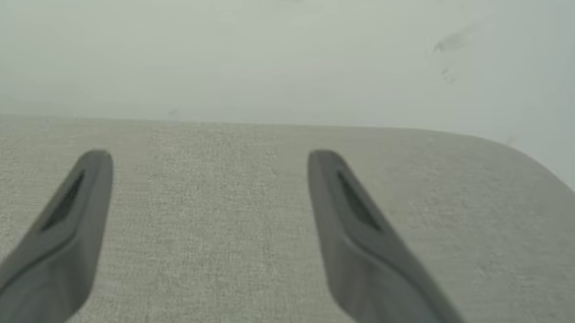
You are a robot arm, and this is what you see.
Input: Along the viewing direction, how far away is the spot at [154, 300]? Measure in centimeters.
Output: 27.1 centimeters
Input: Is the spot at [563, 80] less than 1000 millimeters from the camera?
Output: Yes
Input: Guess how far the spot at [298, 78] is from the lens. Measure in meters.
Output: 0.658 meters
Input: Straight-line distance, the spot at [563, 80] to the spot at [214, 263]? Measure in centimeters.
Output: 59.9 centimeters
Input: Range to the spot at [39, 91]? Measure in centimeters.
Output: 62.0 centimeters
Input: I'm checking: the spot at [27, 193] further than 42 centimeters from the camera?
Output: No
